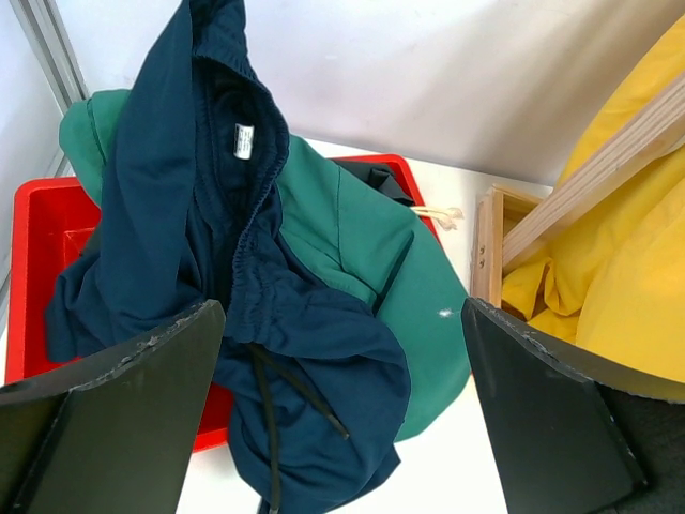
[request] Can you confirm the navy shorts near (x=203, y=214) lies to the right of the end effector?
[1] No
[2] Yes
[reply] [1] No
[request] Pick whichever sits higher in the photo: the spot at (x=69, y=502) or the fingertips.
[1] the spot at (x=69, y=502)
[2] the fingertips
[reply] [2] the fingertips
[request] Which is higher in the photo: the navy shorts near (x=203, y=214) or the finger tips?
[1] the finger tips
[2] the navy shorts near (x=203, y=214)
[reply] [2] the navy shorts near (x=203, y=214)
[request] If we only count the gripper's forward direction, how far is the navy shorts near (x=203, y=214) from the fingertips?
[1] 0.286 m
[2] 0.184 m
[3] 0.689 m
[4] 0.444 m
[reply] [2] 0.184 m
